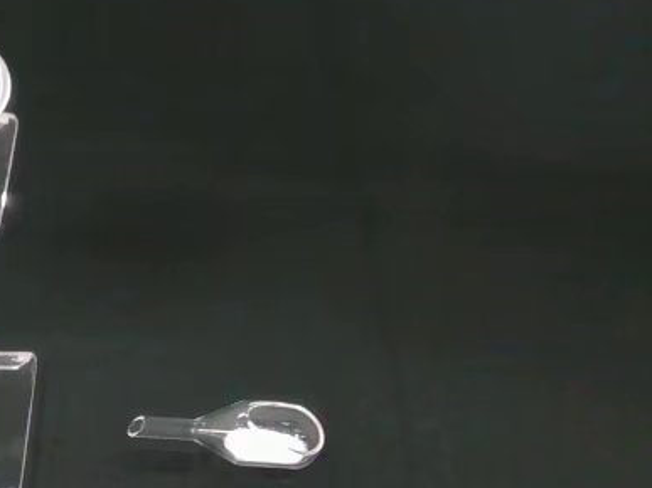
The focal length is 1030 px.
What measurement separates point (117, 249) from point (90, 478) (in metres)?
0.175

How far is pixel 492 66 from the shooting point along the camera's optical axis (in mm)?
896

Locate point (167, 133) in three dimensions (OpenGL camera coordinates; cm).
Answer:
(-11.8, 8.2, -76.0)

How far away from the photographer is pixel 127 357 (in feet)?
1.969

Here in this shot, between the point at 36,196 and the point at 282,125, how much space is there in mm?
200

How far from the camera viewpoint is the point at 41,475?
53.4cm

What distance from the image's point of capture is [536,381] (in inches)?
25.23

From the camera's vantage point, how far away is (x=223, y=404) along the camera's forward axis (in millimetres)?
587

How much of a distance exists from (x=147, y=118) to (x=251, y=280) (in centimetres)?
18.2

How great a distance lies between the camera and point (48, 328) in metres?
0.606

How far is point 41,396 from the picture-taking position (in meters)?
0.570

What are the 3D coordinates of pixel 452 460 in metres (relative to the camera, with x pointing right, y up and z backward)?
(0.071, -0.122, -0.587)

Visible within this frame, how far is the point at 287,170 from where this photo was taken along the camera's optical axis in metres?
0.751

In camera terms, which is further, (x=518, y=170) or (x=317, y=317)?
(x=518, y=170)

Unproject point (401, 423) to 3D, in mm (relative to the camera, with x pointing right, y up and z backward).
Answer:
(44, -104, -600)

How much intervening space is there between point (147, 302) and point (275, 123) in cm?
21.4

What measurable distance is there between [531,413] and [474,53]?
39.1 centimetres

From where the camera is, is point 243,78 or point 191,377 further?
point 243,78

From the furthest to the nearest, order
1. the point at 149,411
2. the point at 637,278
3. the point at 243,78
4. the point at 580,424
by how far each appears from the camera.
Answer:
1. the point at 243,78
2. the point at 637,278
3. the point at 580,424
4. the point at 149,411

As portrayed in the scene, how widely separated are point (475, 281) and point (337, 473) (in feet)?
0.623

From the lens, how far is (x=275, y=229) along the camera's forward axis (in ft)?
2.304

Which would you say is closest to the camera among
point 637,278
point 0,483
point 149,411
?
point 0,483

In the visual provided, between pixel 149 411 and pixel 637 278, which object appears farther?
pixel 637 278
